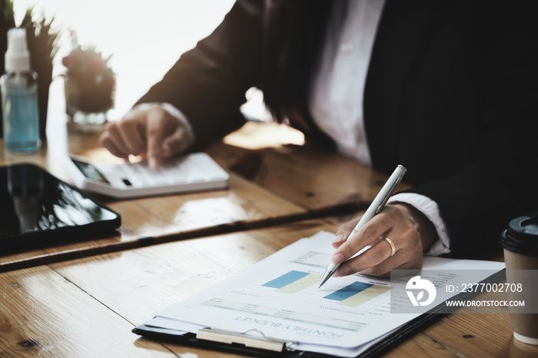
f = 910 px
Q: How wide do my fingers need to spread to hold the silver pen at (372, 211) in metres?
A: 0.009 m.
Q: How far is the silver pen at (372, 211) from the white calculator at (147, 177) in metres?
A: 0.368 m.
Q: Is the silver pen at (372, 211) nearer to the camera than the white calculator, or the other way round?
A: The silver pen.
